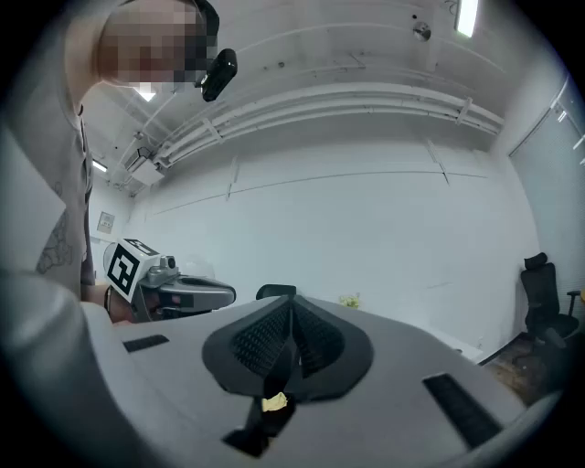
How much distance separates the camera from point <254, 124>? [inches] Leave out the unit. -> 44.1
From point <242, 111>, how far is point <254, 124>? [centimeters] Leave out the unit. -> 16.8
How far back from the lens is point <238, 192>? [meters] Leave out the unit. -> 1.353
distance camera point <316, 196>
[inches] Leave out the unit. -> 44.2
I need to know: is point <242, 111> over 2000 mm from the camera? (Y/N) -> N
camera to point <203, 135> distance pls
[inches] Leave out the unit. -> 47.5
